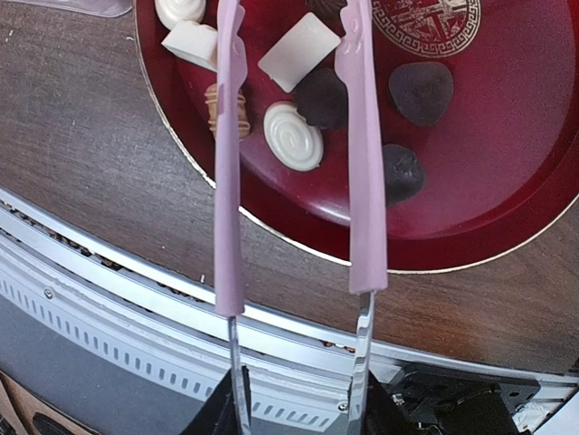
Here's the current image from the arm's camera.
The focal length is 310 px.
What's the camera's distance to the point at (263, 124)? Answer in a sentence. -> The range from the camera to the point at (263, 124) is 5.9 in.
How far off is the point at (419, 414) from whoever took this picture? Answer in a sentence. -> From the viewpoint of this photo, the point at (419, 414) is 9.2 in away.
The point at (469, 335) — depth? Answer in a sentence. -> The point at (469, 335) sits 8.2 in from the camera.
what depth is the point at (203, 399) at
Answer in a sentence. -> In camera coordinates, the point at (203, 399) has a depth of 9.3 in.
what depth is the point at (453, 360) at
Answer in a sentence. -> The point at (453, 360) is at a depth of 8.6 in.
